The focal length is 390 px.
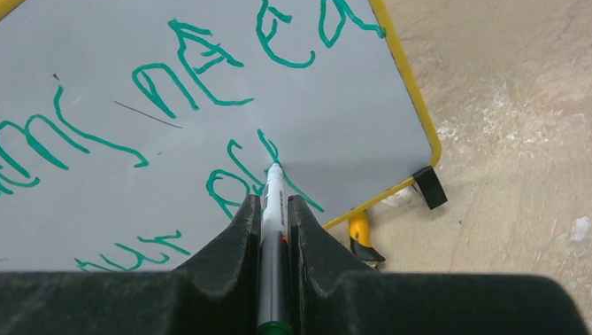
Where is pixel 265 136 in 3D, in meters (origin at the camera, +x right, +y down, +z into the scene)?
(-0.017, -0.017, 0.205)

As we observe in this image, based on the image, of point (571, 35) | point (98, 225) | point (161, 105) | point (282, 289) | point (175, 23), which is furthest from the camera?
point (571, 35)

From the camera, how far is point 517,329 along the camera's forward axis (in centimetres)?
3.2

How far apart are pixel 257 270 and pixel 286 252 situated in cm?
1.2

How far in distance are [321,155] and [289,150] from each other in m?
0.021

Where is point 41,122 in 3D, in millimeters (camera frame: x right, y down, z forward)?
(-114, -20, 165)

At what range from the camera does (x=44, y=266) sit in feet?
0.721

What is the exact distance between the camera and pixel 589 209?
23.6 cm

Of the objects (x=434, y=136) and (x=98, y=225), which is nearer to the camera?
(x=98, y=225)

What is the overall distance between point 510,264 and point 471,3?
0.205 m

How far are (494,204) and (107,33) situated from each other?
0.243m

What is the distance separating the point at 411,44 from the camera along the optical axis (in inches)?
12.49

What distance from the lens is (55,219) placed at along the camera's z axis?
0.657ft

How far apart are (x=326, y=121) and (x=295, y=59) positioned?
43 mm

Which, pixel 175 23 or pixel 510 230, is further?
pixel 510 230

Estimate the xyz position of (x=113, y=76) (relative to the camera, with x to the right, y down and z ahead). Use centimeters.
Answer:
(-7.9, -3.9, 16.2)

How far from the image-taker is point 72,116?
167 millimetres

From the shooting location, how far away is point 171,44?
16.0 centimetres

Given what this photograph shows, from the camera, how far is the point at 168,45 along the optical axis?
0.526 feet

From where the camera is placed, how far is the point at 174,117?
18.2 centimetres

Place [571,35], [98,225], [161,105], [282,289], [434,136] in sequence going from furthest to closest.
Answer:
[571,35] > [434,136] > [98,225] > [161,105] > [282,289]

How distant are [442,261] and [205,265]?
7.93 inches
